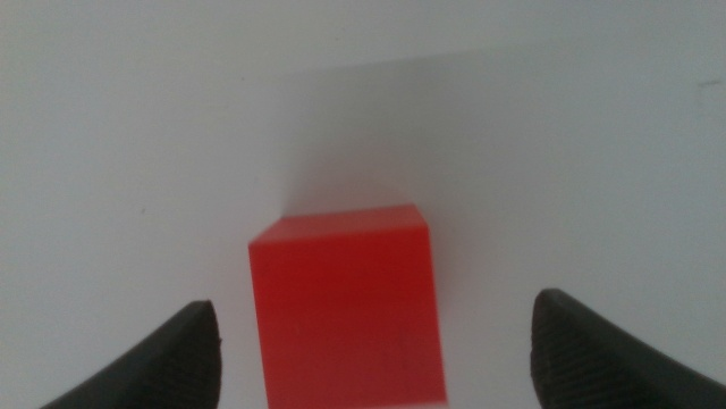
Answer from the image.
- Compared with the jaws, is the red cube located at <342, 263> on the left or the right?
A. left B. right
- A
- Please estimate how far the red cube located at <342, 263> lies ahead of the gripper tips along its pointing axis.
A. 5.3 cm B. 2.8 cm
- B
